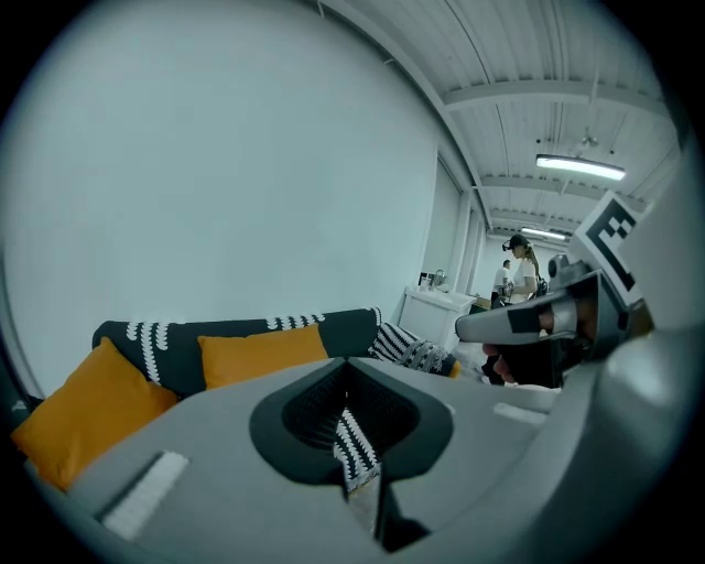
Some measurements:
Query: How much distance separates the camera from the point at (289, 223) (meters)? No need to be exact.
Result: 0.71 meters
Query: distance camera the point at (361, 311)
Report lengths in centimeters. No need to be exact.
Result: 111 centimeters
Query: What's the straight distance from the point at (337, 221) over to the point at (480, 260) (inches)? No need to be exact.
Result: 203 inches
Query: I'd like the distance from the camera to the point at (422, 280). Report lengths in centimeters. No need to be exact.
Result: 155 centimeters
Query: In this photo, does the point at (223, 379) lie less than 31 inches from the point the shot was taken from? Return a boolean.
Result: true
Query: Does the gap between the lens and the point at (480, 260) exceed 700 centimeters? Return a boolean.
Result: false
